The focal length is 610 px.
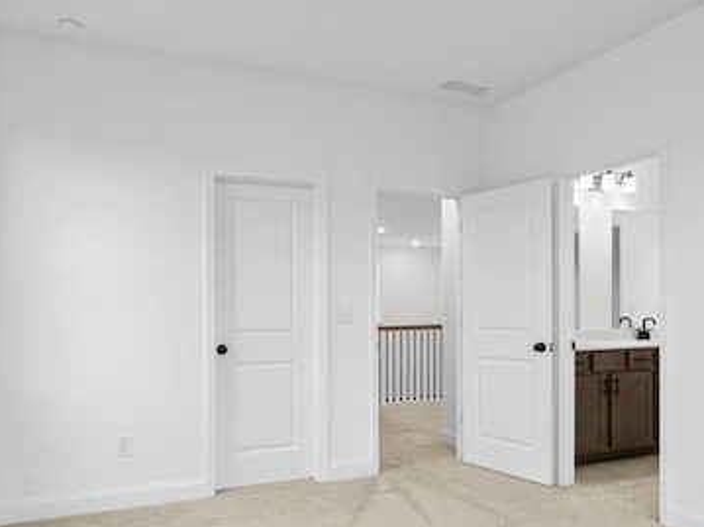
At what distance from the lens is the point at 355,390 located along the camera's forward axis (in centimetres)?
426

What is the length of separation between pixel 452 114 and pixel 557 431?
2.46 m

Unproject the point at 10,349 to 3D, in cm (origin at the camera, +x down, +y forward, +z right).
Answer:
(48, 333, -190)

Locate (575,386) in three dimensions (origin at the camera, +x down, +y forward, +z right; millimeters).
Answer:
(891, 4354, 1597)

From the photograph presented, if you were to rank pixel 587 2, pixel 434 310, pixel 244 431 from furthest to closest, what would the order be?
pixel 434 310
pixel 244 431
pixel 587 2

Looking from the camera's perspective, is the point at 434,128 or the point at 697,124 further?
the point at 434,128

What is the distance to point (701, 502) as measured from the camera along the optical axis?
10.2 feet

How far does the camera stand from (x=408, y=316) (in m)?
12.6

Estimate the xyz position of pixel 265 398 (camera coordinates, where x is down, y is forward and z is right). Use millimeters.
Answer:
(919, 4056, -583)

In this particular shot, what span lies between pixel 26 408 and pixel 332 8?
2.75 m

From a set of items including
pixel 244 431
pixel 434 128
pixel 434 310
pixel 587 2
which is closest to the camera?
pixel 587 2

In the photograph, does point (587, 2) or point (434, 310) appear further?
point (434, 310)

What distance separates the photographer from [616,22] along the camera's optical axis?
3.47 m

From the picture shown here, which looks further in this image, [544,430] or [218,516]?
[544,430]

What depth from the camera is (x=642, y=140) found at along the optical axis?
3.57 meters

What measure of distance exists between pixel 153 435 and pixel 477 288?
2.49 meters

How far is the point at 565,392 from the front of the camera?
4081mm

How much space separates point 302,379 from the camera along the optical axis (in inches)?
164

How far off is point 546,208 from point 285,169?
5.75 ft

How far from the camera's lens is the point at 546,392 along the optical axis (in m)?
4.04

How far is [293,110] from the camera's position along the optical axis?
13.7ft

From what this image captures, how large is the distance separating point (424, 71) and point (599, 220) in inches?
96.1

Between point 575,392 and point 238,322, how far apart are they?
7.99 feet
